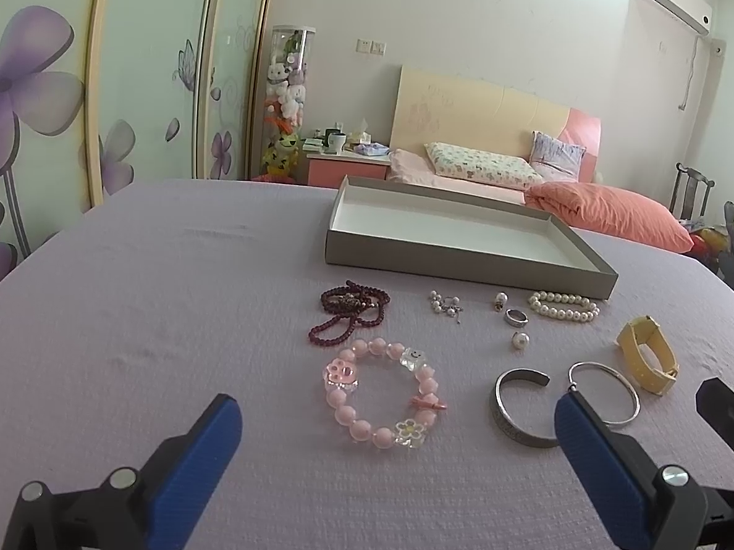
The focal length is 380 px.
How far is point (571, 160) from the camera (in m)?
2.272
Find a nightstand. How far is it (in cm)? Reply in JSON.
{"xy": [327, 170], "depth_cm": 200.8}
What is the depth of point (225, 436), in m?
0.093
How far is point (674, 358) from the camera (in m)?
0.281
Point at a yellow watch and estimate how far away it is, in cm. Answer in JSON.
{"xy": [642, 328], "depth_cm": 31.1}
